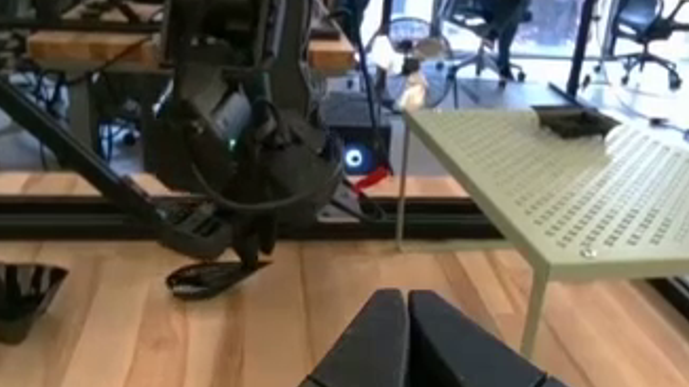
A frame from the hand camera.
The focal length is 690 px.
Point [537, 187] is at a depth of 495 mm.
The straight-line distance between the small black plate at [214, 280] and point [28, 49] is 1231 mm.
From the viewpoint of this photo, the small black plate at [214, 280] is 626 mm away.
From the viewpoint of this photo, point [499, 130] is 622 mm away.
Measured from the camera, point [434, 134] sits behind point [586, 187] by 95 mm.
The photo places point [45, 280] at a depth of 579 mm.
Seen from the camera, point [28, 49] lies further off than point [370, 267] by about 927 mm.
